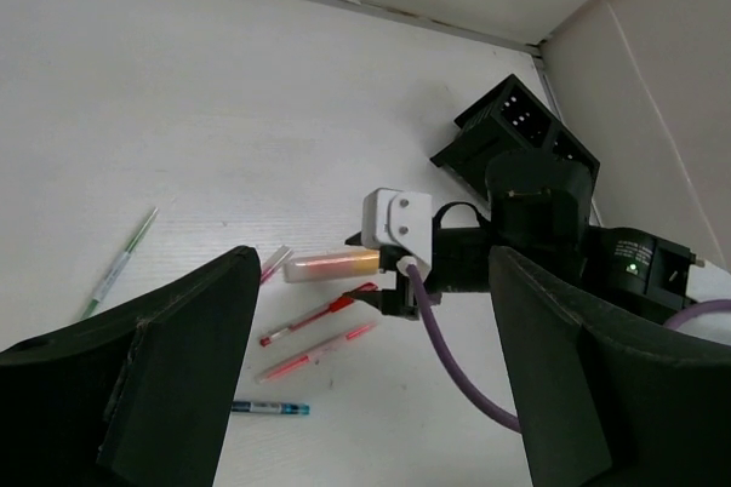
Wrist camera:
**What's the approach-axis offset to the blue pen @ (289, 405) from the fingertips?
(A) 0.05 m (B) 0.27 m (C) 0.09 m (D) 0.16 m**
(A)

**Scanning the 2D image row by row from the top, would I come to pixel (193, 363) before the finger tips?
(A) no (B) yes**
(A)

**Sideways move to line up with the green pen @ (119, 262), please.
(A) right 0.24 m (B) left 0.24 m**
(B)

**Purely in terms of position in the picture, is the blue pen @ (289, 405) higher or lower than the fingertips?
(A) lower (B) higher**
(A)

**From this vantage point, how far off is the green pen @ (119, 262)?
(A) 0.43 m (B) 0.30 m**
(A)

